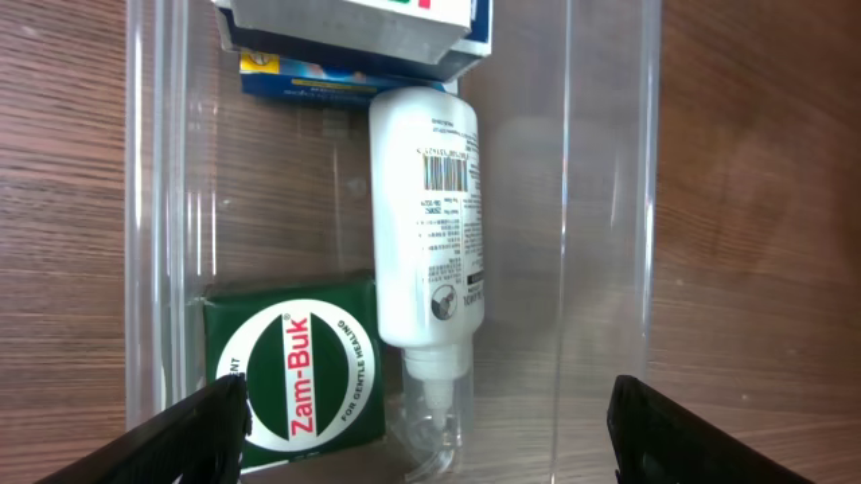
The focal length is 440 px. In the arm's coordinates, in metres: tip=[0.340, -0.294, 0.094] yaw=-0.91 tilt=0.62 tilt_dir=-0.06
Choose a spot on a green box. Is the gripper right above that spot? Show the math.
Green box: at (291, 335)
Spot straight below the gripper: (347, 334)
Gap right in the picture ~ -0.020 m
Gap up in the picture ~ 0.000 m
Picture right, in the arm's axes = (cos(yaw), sin(yaw)) = (cos(-0.91), sin(-0.91)) = (0.614, -0.790)
Picture up, in the arm's axes = (-sin(yaw), cos(yaw)) = (0.790, 0.614)
Move = gap right * picture right + gap up * picture up = -0.020 * (0.614, -0.790) + 0.000 * (0.790, 0.614) = (-0.012, 0.016) m
New position = tip + move = (0.340, -0.294) + (-0.012, 0.016) = (0.328, -0.278) m
Distance to move = sqrt((-0.012)**2 + 0.016**2) = 0.02000 m
Lined up (within 0.02 m)? 0.02000 >= 0.02, so no
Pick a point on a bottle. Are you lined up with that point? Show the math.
Bottle: at (428, 253)
Spot straight below the gripper: (347, 334)
Gap right in the picture ~ 0.025 m
Gap up in the picture ~ 0.029 m
Picture right, in the arm's axes = (cos(yaw), sin(yaw)) = (cos(-0.91), sin(-0.91)) = (0.614, -0.790)
Picture up, in the arm's axes = (-sin(yaw), cos(yaw)) = (0.790, 0.614)
Move = gap right * picture right + gap up * picture up = 0.025 * (0.614, -0.790) + 0.029 * (0.790, 0.614) = (0.038, -0.002) m
New position = tip + move = (0.340, -0.294) + (0.038, -0.002) = (0.378, -0.296) m
Distance to move = sqrt(0.038**2 + (-0.002)**2) = 0.038 m
Lined up (within 0.02 m)? 0.038 >= 0.02, so no
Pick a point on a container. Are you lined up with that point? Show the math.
Container: at (249, 166)
Spot straight below the gripper: (347, 334)
Gap right in the picture ~ -0.032 m
Gap up in the picture ~ 0.063 m
Picture right, in the arm's axes = (cos(yaw), sin(yaw)) = (cos(-0.91), sin(-0.91)) = (0.614, -0.790)
Picture up, in the arm's axes = (-sin(yaw), cos(yaw)) = (0.790, 0.614)
Move = gap right * picture right + gap up * picture up = -0.032 * (0.614, -0.790) + 0.063 * (0.790, 0.614) = (0.030, 0.064) m
New position = tip + move = (0.340, -0.294) + (0.030, 0.064) = (0.370, -0.230) m
Distance to move = sqrt(0.030**2 + 0.064**2) = 0.071 m
Lined up (within 0.02 m)? 0.071 >= 0.02, so no
